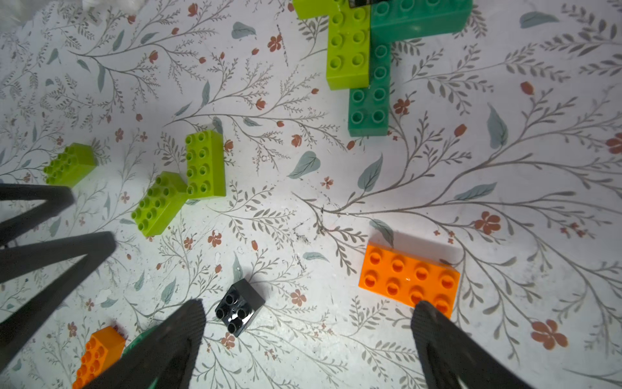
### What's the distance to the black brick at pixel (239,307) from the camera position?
20.1cm

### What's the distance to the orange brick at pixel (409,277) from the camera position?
16.0cm

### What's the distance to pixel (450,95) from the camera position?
17.7cm

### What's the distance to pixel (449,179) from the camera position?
17.4cm

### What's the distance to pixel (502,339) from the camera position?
15.8cm

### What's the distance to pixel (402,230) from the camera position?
18.1cm

